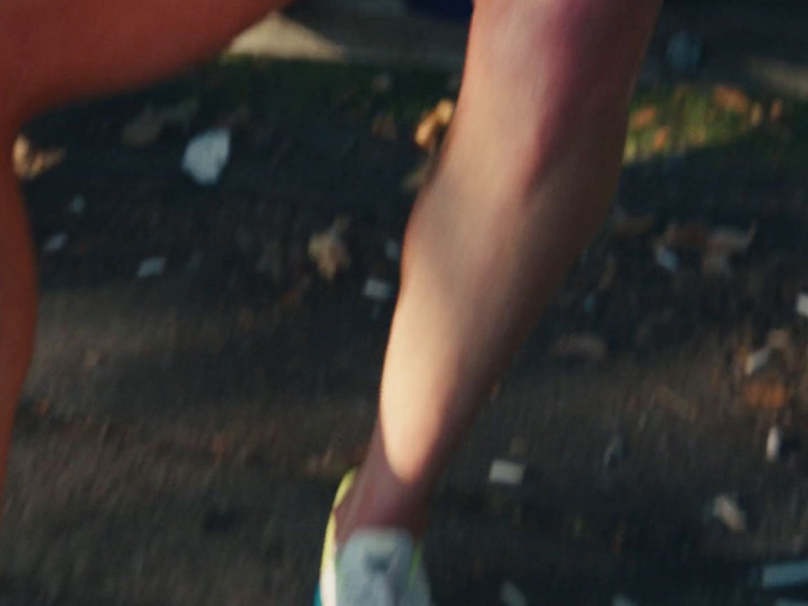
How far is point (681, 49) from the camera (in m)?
1.915
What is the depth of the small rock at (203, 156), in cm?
225.8
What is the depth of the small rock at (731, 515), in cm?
164.0
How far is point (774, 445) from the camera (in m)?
1.725
